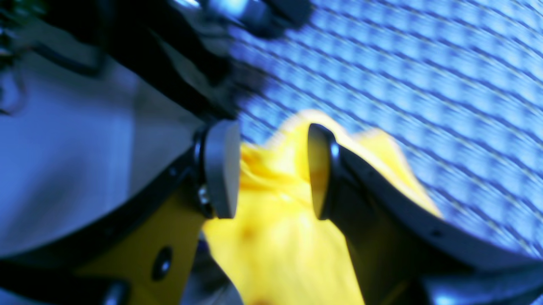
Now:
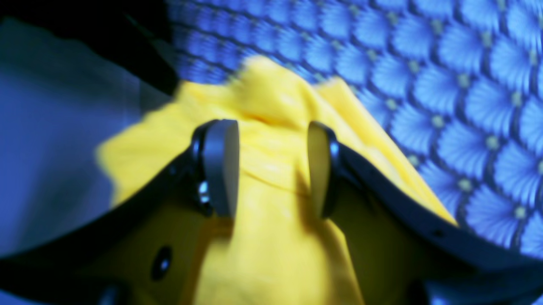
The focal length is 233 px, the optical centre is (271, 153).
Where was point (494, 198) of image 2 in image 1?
[474, 214]
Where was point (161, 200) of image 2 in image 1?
on the gripper
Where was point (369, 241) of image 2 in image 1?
on the gripper
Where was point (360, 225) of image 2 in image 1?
on the gripper
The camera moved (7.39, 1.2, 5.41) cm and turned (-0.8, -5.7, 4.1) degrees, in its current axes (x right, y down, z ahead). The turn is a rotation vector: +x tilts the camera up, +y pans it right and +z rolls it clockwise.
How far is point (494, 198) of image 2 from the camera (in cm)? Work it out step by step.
Same point in image 1: (474, 214)
Lens distortion: small
Without the rotation = (474, 214) rotated by (0.8, 5.7, -4.1) degrees = (522, 200)
Parallax in x = 522 - 494 = 28 px
Pixels from centre = 522 - 271 = 251 px
Depth = (focal length * move right - pixels from centre * move ahead) / parallax = (233 * 7.39 - 251 * 5.41) / 28 = (1721.87 - 1357.91) / 28 = 363.96 / 28 = 13.0 cm
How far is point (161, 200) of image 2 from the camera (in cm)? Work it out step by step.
Same point in image 1: it moves with the camera, so can't triangulate
Depth ≈ 6.7 cm
